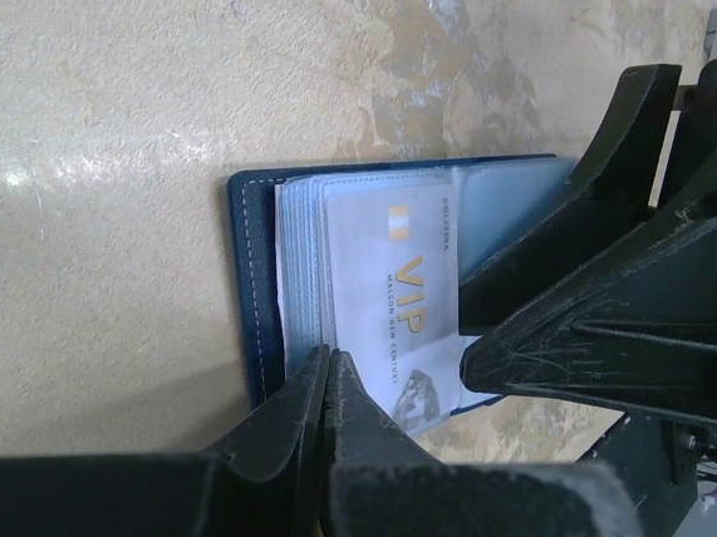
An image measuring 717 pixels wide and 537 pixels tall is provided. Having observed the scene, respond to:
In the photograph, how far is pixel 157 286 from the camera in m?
0.128

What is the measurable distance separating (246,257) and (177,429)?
0.169 ft

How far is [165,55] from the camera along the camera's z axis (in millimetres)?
126

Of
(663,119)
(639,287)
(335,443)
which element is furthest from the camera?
(663,119)

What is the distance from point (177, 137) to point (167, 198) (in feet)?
0.054

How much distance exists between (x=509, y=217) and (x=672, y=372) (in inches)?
3.00

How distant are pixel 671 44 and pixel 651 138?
19.9 centimetres

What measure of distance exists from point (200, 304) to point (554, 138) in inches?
7.41

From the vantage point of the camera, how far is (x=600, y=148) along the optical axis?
0.590ft

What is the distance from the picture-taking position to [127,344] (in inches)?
4.90

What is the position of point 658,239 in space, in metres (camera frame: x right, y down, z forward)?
(0.080, -0.008, 0.129)

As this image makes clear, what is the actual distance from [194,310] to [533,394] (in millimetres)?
103

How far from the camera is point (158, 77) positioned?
126 millimetres

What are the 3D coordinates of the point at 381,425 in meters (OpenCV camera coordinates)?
(0.004, 0.028, 0.088)

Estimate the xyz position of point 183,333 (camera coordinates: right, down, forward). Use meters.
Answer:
(-0.048, 0.018, 0.133)

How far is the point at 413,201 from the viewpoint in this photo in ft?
0.526

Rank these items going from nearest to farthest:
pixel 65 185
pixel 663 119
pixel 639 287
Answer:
pixel 65 185 < pixel 639 287 < pixel 663 119

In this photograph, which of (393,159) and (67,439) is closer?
(67,439)

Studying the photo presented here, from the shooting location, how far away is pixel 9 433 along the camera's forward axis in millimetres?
110

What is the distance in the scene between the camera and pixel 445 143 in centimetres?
19.2

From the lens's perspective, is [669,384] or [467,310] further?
[467,310]

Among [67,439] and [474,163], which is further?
[474,163]

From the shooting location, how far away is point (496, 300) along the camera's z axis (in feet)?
0.598
